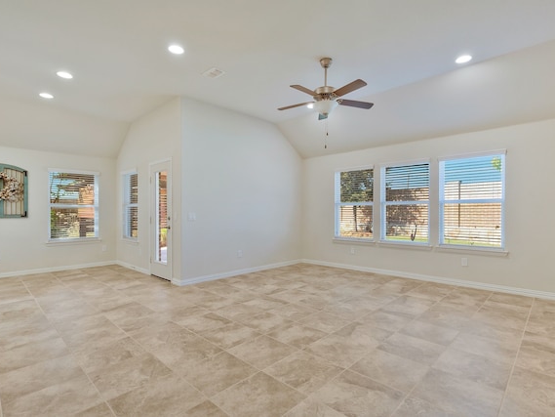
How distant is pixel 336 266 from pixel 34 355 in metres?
5.10

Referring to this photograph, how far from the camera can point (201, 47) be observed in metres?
3.34

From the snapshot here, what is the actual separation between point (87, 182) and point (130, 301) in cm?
377

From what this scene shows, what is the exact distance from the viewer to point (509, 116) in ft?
13.9

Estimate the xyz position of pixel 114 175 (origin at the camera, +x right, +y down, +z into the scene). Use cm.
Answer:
(-369, -75, 688)

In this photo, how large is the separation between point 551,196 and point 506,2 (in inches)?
111

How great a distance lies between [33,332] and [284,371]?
2.62 meters

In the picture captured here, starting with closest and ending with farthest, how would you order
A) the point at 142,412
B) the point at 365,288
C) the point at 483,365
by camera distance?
1. the point at 142,412
2. the point at 483,365
3. the point at 365,288

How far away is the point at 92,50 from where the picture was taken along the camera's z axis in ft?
11.2

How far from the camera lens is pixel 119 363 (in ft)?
7.97

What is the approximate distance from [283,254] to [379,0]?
4.96 metres

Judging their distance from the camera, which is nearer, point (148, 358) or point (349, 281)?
point (148, 358)

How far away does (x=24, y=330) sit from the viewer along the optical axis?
3.11 m

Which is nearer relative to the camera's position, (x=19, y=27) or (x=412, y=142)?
(x=19, y=27)

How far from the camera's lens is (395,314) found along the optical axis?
3497mm

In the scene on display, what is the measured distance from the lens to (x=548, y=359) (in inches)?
95.8

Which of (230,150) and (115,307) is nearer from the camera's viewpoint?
(115,307)

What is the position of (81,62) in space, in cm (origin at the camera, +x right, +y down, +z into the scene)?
(-236, -176, 366)

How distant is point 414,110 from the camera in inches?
185

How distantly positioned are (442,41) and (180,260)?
451 centimetres

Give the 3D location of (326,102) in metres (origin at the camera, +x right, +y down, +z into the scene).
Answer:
(0.56, -1.22, 3.45)

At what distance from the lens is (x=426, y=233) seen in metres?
5.27

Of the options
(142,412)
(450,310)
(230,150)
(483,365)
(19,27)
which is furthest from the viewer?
(230,150)
